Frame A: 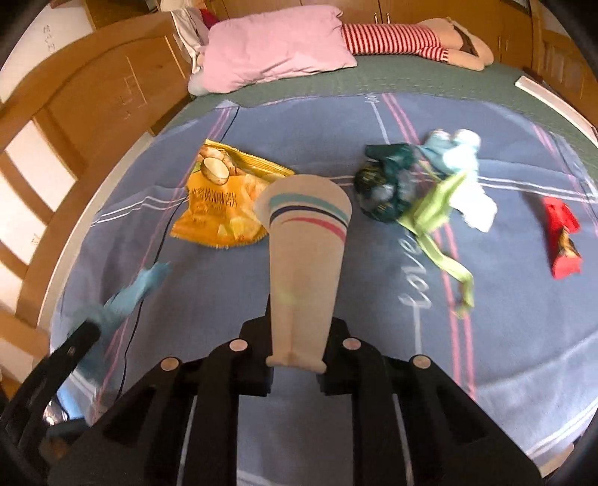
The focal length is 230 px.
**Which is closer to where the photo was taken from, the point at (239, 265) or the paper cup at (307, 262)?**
The paper cup at (307, 262).

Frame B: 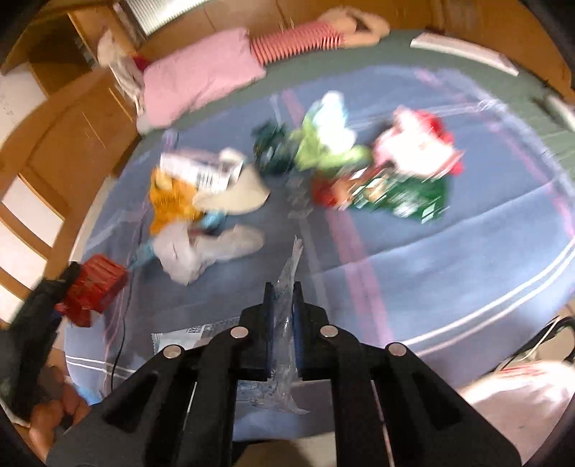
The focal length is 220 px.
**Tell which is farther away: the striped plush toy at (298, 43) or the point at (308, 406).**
The striped plush toy at (298, 43).

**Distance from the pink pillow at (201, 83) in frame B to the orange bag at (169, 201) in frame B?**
~0.627 meters.

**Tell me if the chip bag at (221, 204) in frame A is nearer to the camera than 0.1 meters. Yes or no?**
No.

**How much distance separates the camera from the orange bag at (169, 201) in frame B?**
~0.298 meters.

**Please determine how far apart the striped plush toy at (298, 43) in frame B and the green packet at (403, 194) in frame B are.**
~0.933 meters.

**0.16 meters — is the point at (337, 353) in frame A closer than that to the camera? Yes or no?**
Yes.

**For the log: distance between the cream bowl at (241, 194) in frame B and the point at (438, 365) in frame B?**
~0.283 meters.

